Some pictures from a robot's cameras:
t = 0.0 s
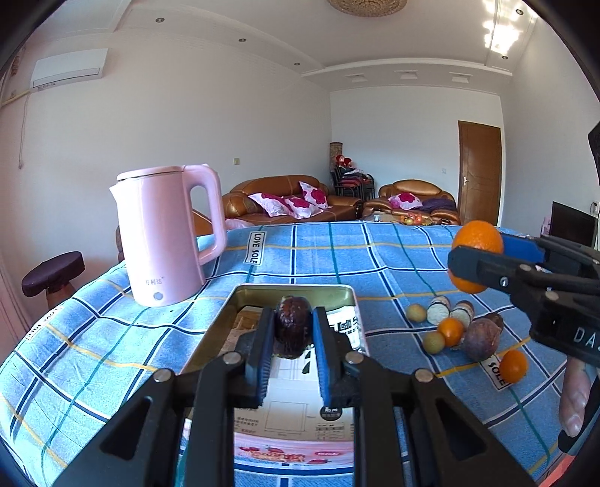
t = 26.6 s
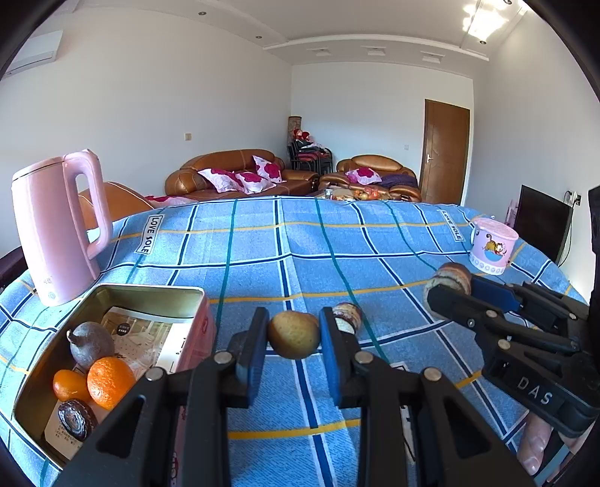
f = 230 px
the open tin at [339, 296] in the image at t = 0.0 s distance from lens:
0.28 m
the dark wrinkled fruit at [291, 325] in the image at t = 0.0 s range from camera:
0.11 m
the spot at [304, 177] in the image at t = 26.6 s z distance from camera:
3.33 m
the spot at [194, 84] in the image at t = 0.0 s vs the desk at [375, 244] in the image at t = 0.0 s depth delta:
1.42 m
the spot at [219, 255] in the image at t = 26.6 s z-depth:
0.34 m
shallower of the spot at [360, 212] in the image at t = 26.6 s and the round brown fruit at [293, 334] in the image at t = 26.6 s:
the round brown fruit at [293, 334] in the image at t = 26.6 s
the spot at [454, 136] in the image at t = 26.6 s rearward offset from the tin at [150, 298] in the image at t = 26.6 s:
2.74 m
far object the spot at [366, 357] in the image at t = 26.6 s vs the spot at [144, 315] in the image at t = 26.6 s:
the spot at [144, 315] in the image at t = 26.6 s
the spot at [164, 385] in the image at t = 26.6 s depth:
0.06 m
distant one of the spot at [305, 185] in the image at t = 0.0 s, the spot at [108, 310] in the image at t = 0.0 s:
the spot at [305, 185] in the image at t = 0.0 s
